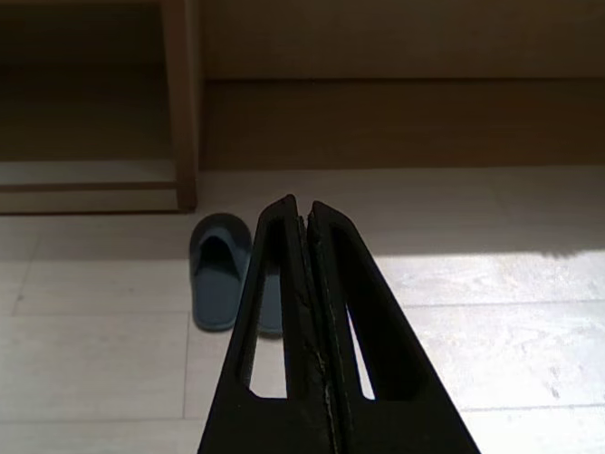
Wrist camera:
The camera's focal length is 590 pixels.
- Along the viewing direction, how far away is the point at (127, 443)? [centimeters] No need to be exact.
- It's about 77 centimeters away.
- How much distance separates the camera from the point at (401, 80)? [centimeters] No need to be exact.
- It's 156 centimeters away.
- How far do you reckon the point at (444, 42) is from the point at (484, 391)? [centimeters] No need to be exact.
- Roughly 96 centimeters in a straight line.
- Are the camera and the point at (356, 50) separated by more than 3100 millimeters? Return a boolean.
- false
